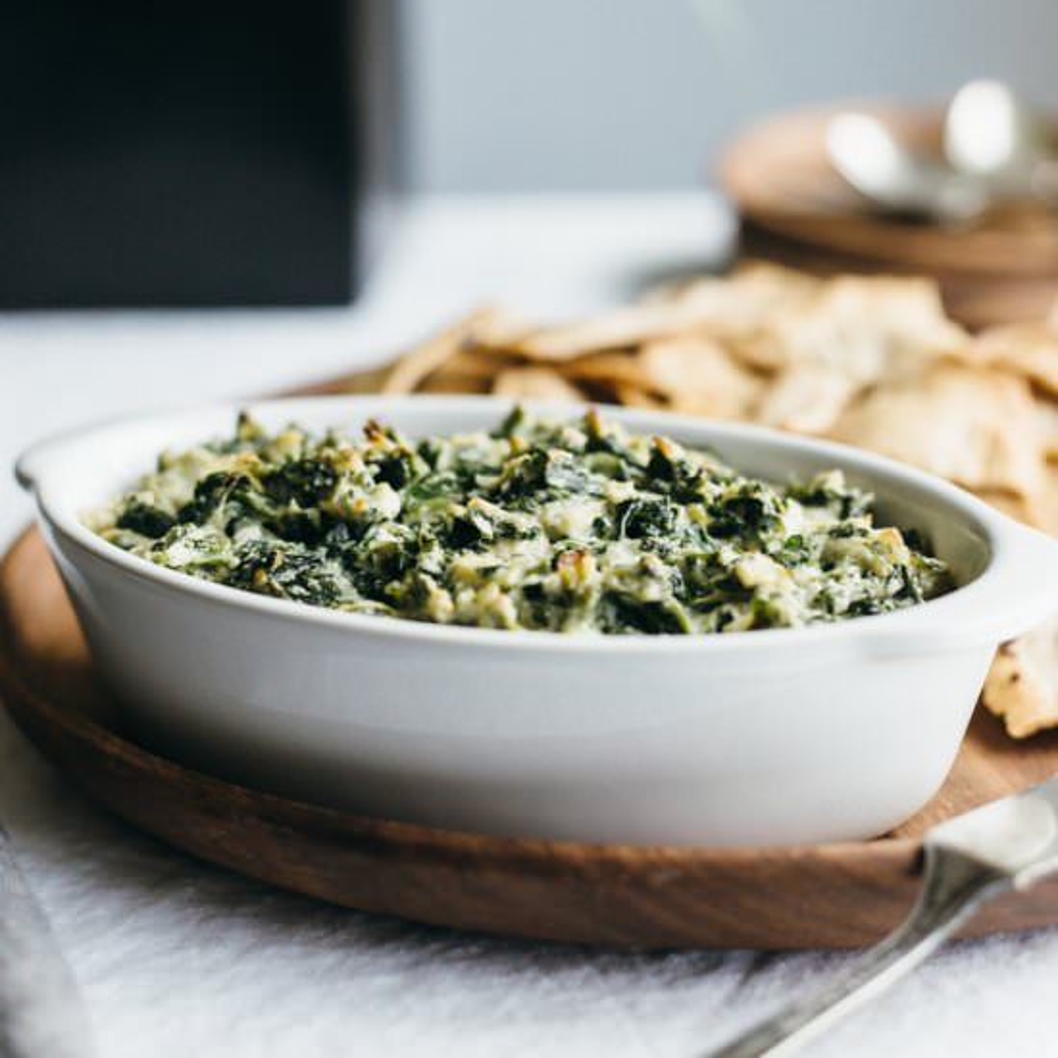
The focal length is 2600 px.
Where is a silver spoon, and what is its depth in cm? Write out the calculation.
Position in the image: (901, 172)
Edge pixels: (826, 133), (978, 214)
Span in pixels = √((978 - 826)² + (214 - 133)²) = 172 px
Real span ≈ 6.4 cm
Distance from the camera = focal length · real span / span in pixels = 2600 · 6.4 / 172 = 96.7 cm
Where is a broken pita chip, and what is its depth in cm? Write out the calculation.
Position in the image: (953, 428)
Edge pixels: (847, 408), (1039, 445)
Span in pixels = √((1039 - 847)² + (445 - 408)²) = 196 px
Real span ≈ 4.9 cm
Distance from the camera = focal length · real span / span in pixels = 2600 · 4.9 / 196 = 65.0 cm
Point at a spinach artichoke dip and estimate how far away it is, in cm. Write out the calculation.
Position in the image: (518, 529)
Edge pixels: (102, 512), (945, 570)
Span in pixels = √((945 - 102)² + (570 - 512)²) = 845 px
Real span ≈ 17.3 cm
Distance from the camera = focal length · real span / span in pixels = 2600 · 17.3 / 845 = 53.2 cm
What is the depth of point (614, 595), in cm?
50.2
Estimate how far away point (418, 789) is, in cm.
49.6
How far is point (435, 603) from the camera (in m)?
0.498
